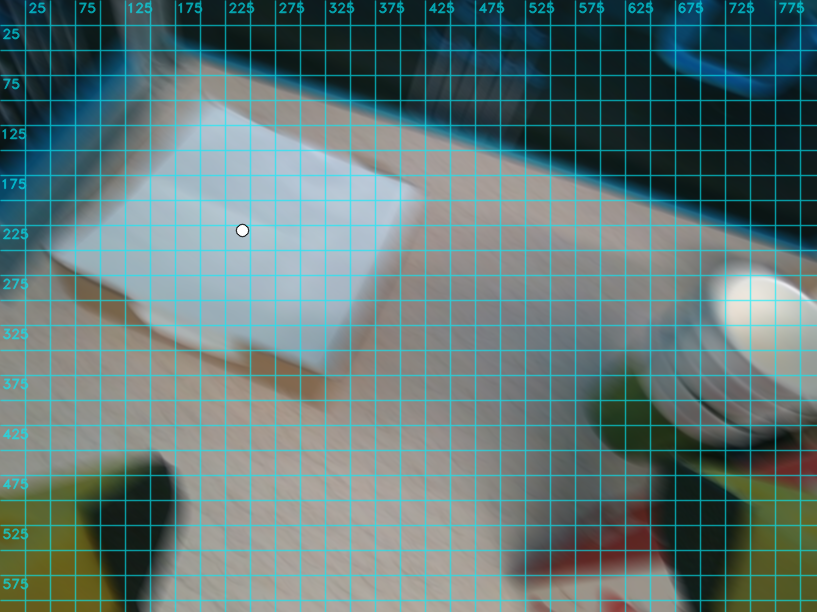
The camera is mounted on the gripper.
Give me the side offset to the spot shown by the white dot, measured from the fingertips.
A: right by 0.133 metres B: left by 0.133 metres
B
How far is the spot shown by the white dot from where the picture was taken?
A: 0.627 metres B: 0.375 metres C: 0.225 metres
B
